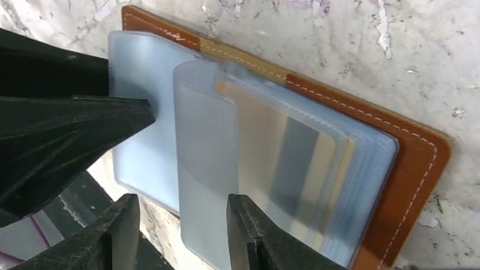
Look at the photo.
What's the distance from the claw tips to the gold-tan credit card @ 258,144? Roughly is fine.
Close to 4cm.
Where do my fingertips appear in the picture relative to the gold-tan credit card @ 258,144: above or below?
The fingertips appear below the gold-tan credit card @ 258,144 in the picture.
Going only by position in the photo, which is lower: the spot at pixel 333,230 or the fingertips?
The spot at pixel 333,230 is lower in the photo.
